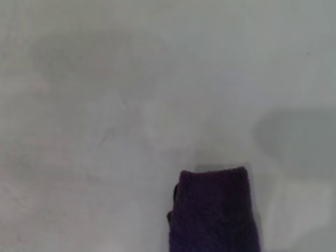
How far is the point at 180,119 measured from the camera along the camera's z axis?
9.88 inches

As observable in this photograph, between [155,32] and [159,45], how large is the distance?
1.1cm

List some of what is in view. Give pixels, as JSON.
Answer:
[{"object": "rag", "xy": [212, 210]}]

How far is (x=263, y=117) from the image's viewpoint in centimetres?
25.0

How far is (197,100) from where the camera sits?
25.4 centimetres

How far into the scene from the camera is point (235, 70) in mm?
253

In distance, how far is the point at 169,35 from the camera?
10.12 inches

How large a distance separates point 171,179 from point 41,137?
4.16 inches

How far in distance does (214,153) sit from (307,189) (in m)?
0.073

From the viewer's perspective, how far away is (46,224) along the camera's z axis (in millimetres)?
238

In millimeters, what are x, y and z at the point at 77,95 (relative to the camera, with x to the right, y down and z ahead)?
(-75, -25, 256)

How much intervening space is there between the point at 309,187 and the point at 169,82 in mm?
134

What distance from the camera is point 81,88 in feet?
0.842

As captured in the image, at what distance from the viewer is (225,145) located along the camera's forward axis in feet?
0.807

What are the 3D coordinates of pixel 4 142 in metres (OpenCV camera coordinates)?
(-0.130, 0.013, 0.250)
